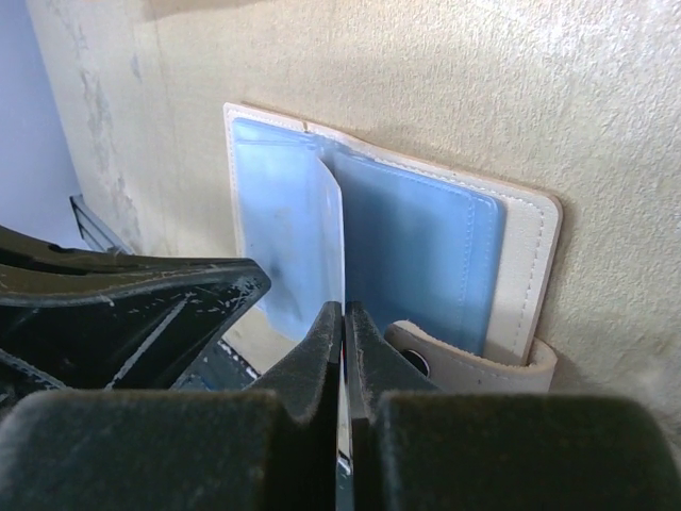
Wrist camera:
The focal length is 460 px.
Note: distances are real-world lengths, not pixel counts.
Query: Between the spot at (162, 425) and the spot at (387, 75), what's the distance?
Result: Approx. 12.5 cm
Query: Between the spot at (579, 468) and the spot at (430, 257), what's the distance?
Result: Approx. 11.3 cm
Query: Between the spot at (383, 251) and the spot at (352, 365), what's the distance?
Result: Approx. 6.8 cm
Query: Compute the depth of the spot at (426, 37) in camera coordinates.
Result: Approx. 12.2 cm
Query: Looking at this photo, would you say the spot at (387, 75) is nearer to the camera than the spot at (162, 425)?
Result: No
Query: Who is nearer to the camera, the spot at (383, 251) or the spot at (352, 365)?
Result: The spot at (352, 365)
